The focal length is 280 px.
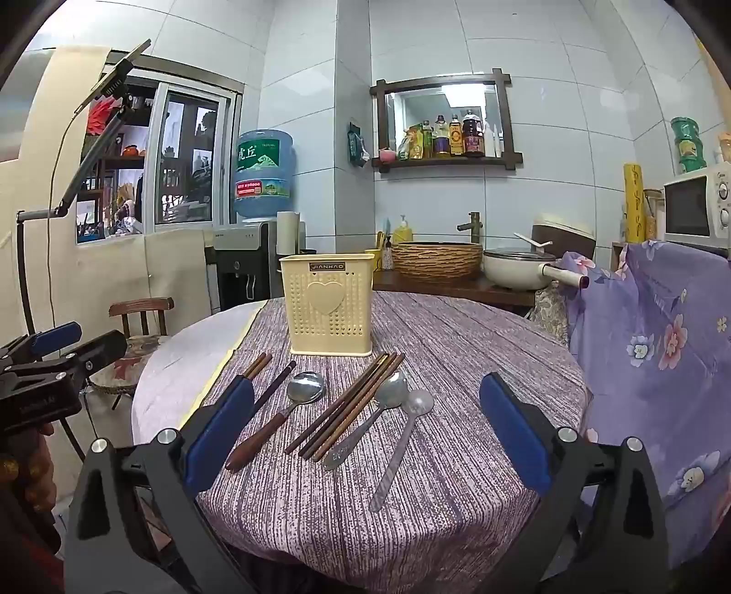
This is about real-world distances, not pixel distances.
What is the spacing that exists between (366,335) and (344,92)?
1233mm

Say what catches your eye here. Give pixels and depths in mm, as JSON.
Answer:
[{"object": "counter", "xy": [457, 347], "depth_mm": 456}]

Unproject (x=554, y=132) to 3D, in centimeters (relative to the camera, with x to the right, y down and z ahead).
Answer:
(93.0, -80.5, 97.3)

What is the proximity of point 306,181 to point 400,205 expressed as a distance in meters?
0.52

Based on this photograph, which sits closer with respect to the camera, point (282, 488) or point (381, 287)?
point (282, 488)

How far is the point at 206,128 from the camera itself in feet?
3.41

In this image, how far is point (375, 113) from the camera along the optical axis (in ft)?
4.42

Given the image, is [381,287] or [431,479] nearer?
[431,479]

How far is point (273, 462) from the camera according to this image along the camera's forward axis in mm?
208

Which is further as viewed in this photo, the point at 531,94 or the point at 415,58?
the point at 415,58

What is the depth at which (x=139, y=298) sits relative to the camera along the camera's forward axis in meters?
0.82

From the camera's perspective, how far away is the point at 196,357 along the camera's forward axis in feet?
1.33

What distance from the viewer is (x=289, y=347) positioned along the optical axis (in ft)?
1.53

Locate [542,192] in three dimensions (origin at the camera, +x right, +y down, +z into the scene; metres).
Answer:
(0.846, -0.497, 1.088)

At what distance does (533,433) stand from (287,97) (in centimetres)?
155.4

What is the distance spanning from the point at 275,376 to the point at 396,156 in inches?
49.77

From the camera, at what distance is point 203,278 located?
1103mm

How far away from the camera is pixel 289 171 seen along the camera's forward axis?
1117 mm
